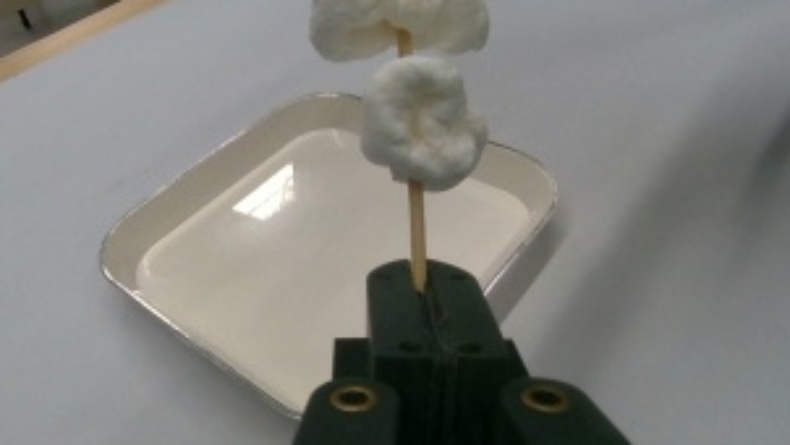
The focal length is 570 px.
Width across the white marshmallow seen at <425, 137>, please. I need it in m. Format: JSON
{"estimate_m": 0.02}
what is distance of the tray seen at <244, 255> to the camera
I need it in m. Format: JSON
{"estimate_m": 0.25}
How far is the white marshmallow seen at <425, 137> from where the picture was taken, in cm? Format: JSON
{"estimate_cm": 10}
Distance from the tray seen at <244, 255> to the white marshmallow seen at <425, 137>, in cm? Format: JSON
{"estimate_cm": 16}
